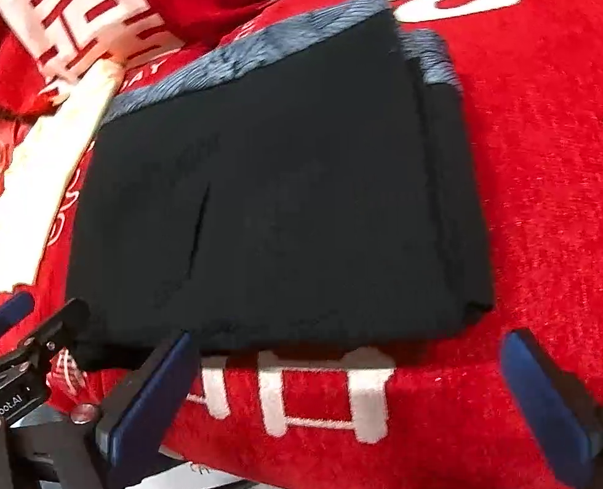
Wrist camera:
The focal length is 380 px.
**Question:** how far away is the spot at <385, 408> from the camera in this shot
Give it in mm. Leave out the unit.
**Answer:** 185

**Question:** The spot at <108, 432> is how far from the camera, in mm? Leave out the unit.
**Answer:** 70

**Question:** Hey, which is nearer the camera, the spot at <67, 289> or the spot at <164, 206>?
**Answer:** spot at <164, 206>

